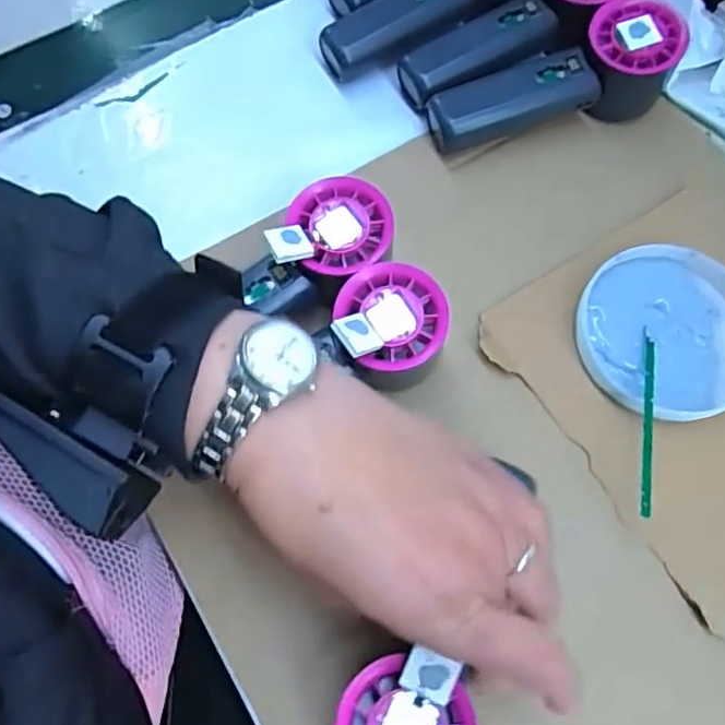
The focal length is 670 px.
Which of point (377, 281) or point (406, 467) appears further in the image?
point (377, 281)

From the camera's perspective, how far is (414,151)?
430mm

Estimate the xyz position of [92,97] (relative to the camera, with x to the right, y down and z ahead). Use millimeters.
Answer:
(-178, -174, 437)

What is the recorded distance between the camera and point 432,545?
0.777ft

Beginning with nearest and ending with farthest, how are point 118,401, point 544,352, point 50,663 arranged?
point 118,401
point 50,663
point 544,352

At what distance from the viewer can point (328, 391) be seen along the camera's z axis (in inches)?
9.56

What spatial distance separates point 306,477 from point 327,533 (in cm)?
2.1

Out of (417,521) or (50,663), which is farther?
(50,663)

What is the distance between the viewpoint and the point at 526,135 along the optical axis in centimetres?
43.3

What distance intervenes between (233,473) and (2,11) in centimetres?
42.0

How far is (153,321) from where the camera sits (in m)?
0.234

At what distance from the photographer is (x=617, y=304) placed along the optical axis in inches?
15.14

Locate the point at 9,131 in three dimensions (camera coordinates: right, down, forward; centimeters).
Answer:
(-22.7, -14.9, 42.8)

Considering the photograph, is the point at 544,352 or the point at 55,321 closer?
the point at 55,321

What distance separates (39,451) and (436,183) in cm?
28.9

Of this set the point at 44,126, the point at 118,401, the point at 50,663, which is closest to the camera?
the point at 118,401

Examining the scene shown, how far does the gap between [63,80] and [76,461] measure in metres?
0.316

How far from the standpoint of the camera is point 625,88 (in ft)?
1.409

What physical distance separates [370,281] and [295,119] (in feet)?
0.529

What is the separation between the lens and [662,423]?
14.69 inches

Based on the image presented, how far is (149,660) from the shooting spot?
374mm

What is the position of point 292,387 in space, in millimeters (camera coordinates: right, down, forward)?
(-24, 8, 226)
